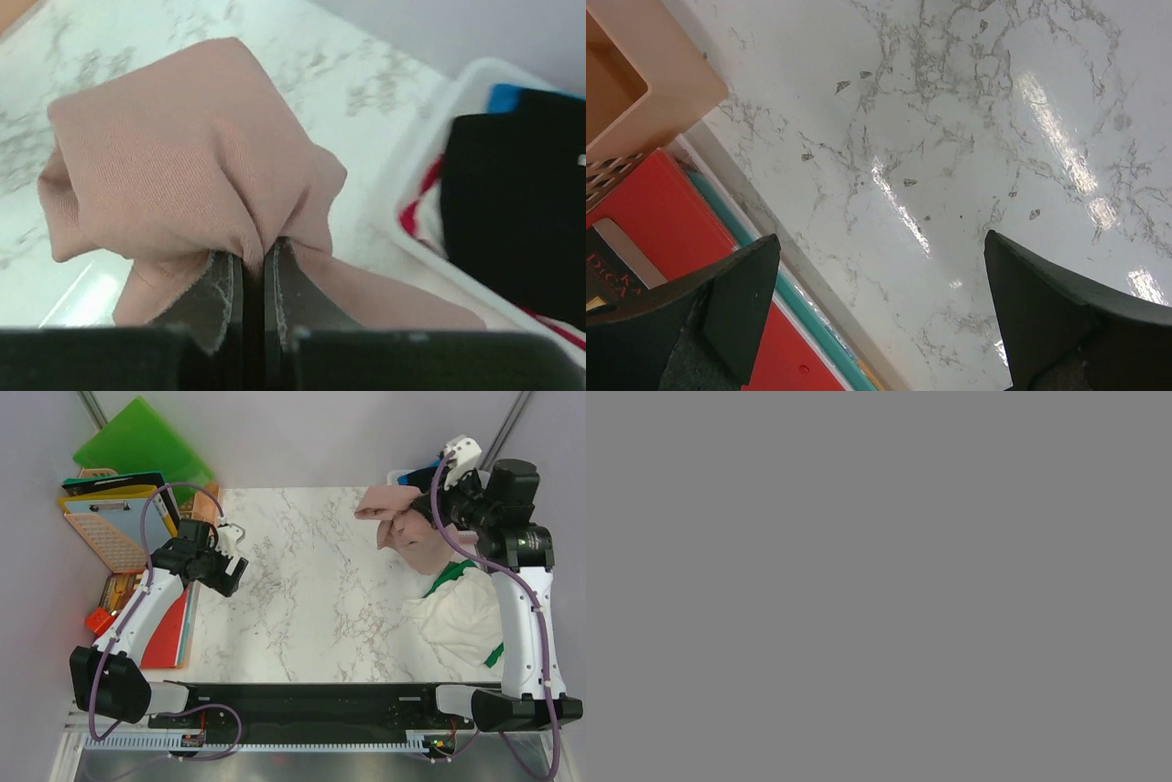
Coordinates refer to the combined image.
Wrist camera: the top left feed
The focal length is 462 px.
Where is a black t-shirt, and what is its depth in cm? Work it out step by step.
Pixel: (537, 207)
Endpoints: (541, 92), (541, 314)
Span in pixels = 314 - 92 = 222 px
Physical span ≈ 23.6 cm
Depth = focal length * physical span / span in pixels = 462 * 23.6 / 222 = 49.1 cm
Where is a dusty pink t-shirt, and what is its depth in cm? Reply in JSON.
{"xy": [172, 148], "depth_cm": 12.7}
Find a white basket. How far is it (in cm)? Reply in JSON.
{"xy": [419, 172], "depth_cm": 49.2}
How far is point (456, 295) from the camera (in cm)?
52.9
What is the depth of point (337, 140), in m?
0.598
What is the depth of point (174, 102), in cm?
13.8
